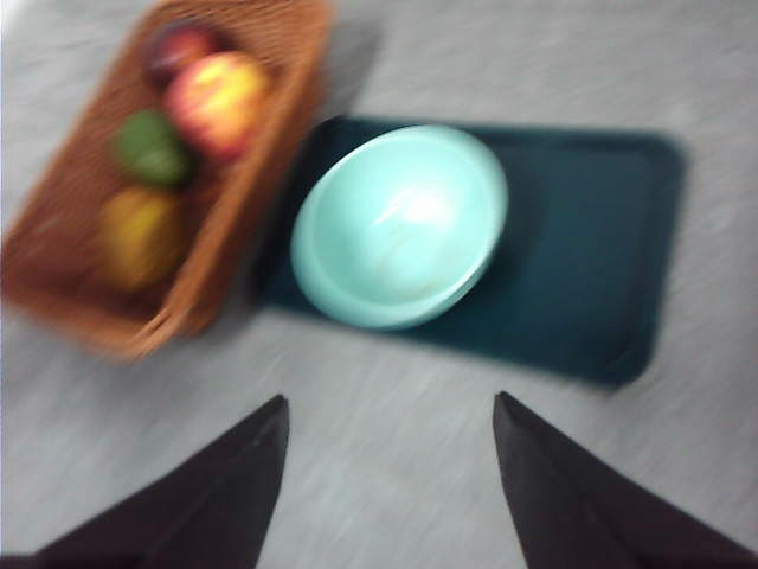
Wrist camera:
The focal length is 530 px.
> Ignoring left-right and up-down, how far ahead of the fingers along the approach axis is the dark teal tray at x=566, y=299? Round it.
Approx. 0.19 meters
> What's the lateral misalignment of the dark teal tray relative to the jaws? Round it.
Right: 0.11 meters
> Teleop check — nudging the hand 0.1 meters forward, would it still be short of the bowl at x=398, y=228?
Yes
> Is the basket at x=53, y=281 right of the gripper or left of it?
Left
> Is the basket beyond where the jaws end up after a 0.6 meters advance along their pointing direction?
No
